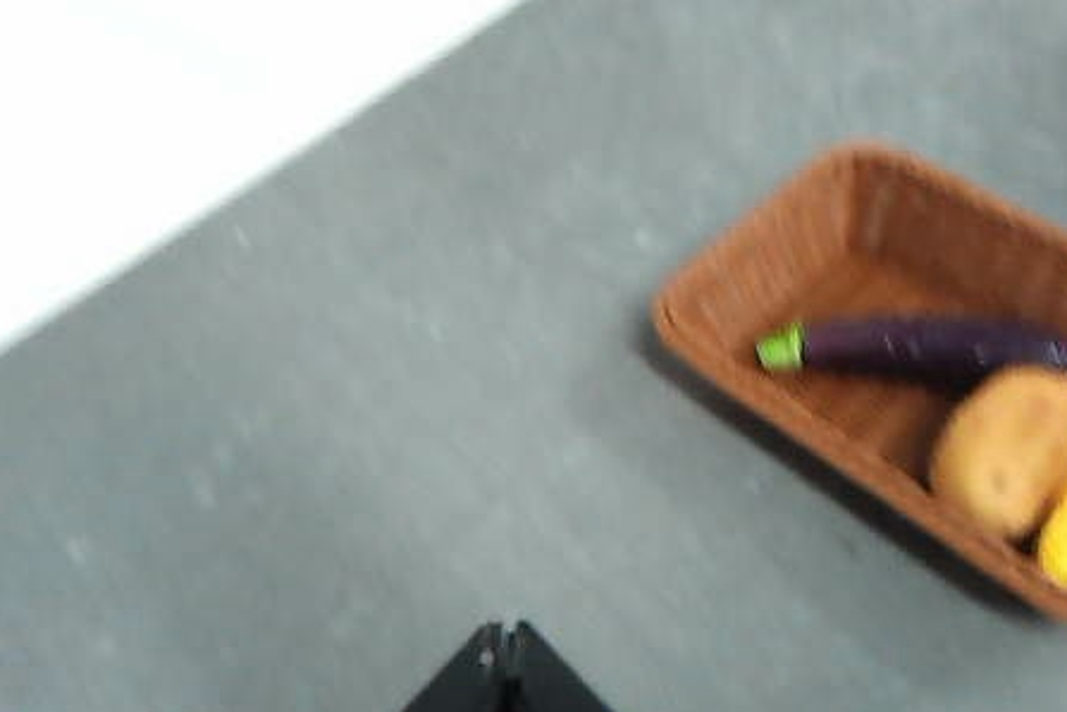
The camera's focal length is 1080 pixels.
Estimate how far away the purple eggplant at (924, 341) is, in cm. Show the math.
Actual size ≈ 3.5 cm
Edges: (924, 316), (924, 378)
Size in the image = 378 - 316 = 62 px
Depth = focal length · actual size / size in the image = 1080 · 3.5 / 62 = 61.0 cm
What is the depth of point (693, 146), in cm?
79.3
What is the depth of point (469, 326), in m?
0.728
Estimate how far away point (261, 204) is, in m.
0.836
